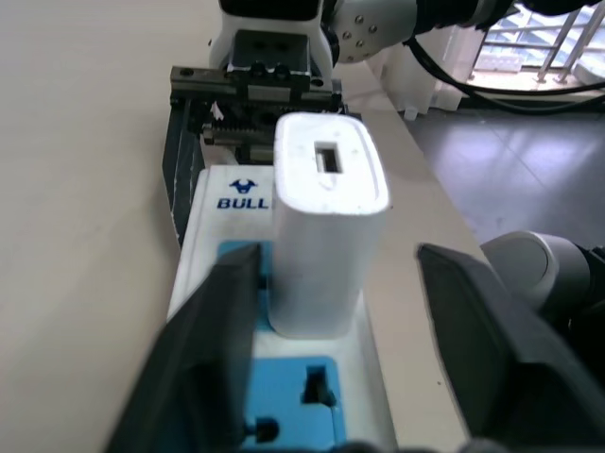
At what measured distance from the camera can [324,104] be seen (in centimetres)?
17.3

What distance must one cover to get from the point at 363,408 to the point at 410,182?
6.22 inches

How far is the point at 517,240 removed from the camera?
1.126 ft

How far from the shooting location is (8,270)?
15.6cm

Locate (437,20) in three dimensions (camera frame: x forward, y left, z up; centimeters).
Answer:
(26.6, -9.7, 15.1)

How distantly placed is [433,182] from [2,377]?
0.222 meters

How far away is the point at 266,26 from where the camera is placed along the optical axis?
16.1 centimetres

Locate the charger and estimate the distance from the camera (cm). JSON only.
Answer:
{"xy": [326, 237], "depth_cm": 8.2}

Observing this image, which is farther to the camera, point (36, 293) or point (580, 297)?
point (580, 297)

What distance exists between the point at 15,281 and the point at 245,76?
0.424 feet

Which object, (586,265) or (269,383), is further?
(586,265)

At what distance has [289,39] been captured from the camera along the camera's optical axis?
0.538 ft

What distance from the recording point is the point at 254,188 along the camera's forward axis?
0.153m

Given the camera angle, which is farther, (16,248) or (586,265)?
(586,265)

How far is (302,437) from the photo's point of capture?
0.279ft

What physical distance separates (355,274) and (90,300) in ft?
0.382

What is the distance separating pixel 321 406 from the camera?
0.298 ft

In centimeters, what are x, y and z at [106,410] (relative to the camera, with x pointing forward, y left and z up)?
(12.1, 6.5, -6.0)
